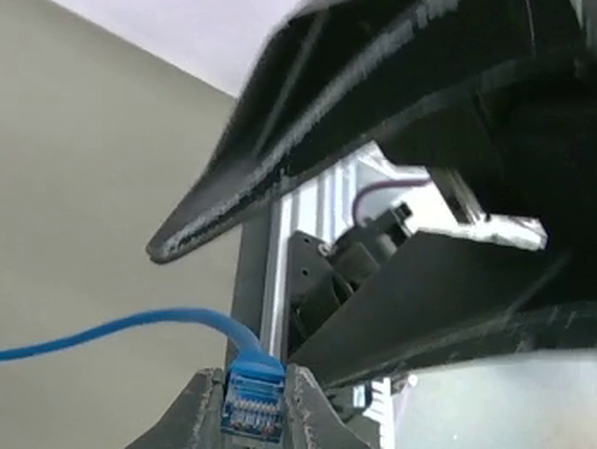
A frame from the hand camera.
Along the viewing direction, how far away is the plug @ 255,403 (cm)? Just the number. 13.9
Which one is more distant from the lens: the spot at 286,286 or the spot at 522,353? spot at 286,286
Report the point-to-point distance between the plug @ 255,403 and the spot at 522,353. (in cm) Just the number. 8.3
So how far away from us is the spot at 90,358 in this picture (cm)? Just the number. 46.6
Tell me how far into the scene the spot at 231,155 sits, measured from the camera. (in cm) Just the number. 18.9
